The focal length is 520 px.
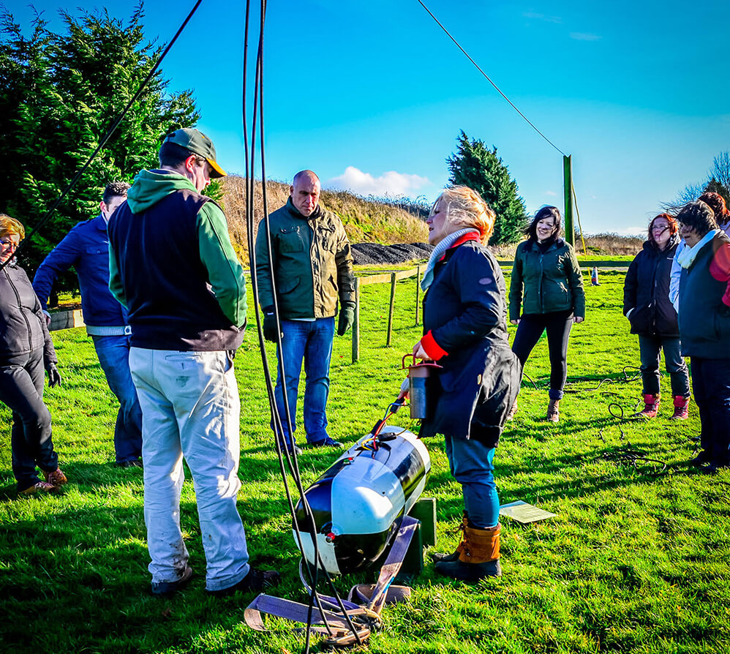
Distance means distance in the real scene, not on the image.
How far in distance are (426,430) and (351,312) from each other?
8.76ft

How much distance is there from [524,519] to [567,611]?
95 centimetres

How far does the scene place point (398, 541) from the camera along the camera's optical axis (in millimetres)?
2957

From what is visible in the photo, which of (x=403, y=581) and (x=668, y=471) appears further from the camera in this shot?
(x=668, y=471)

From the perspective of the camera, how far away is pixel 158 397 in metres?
2.79

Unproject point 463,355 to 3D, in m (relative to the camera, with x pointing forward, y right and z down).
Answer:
(2.97, 0.56, 0.16)

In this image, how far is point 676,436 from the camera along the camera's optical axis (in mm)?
5398

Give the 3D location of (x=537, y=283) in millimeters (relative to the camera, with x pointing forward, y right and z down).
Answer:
(5648, 1861, -468)

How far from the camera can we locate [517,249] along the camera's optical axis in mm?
5945

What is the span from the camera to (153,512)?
2832 mm

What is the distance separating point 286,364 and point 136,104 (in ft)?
31.9

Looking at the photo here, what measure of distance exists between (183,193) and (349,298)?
2972 millimetres

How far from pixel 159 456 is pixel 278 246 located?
2.64 meters

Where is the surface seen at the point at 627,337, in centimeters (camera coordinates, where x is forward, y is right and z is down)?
(1172, 585, 24)

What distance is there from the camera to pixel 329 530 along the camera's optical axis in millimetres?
2703

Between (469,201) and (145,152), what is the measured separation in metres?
10.6

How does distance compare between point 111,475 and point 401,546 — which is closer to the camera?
point 401,546

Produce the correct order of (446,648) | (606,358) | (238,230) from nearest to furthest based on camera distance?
1. (446,648)
2. (606,358)
3. (238,230)

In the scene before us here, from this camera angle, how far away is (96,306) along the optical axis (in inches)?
178

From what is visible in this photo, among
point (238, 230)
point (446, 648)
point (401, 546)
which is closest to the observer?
point (446, 648)

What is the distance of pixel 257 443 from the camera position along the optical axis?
5344mm

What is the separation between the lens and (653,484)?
167 inches

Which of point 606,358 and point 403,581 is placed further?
point 606,358
